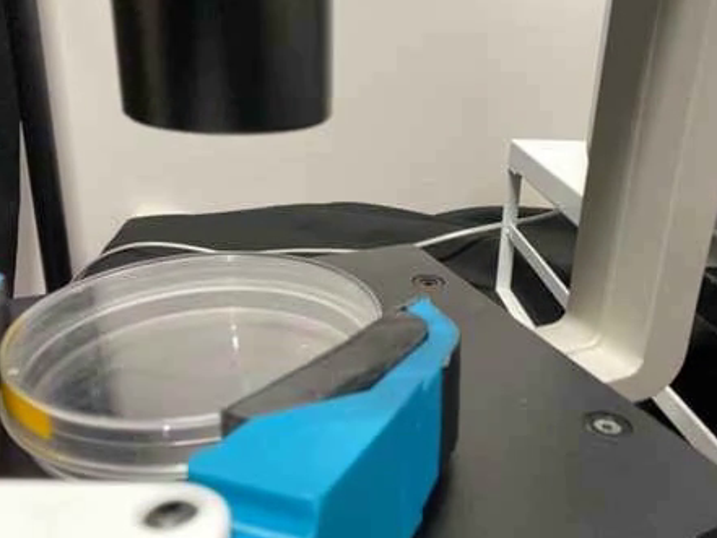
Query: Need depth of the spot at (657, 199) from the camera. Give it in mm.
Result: 228 millimeters.
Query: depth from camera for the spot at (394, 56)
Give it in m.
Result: 0.851 meters.
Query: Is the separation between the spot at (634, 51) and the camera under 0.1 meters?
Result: No.
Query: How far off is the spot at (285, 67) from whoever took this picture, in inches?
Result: 5.8 inches.
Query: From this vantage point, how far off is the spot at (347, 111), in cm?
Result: 87.1 centimeters.
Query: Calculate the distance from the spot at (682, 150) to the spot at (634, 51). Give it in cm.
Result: 3.5 centimeters.
